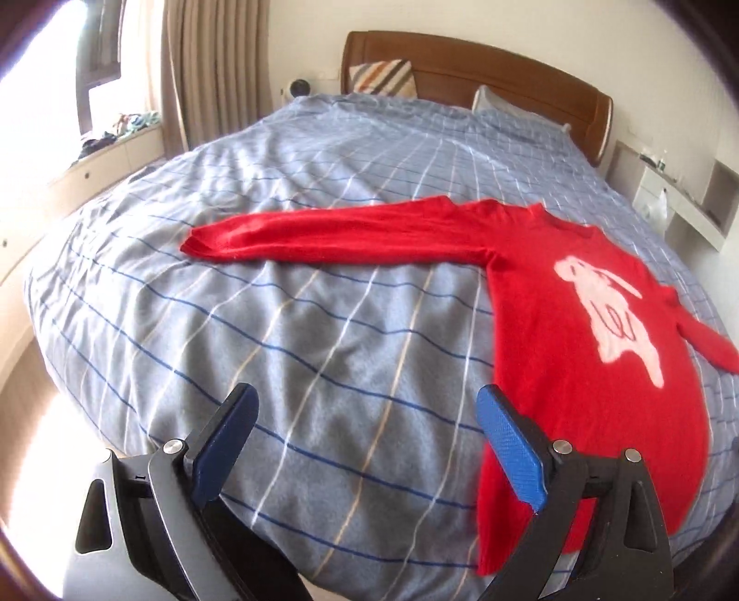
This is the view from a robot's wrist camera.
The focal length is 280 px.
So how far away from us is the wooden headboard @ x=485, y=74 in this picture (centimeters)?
117.9
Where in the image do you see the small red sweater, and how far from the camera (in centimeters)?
x=591, y=352, 19.2 cm
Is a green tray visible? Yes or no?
no
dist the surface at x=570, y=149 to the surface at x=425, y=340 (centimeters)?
157.5
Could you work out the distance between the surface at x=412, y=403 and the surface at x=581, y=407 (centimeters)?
13.3
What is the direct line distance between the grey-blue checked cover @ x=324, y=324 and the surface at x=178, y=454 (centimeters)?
14.6
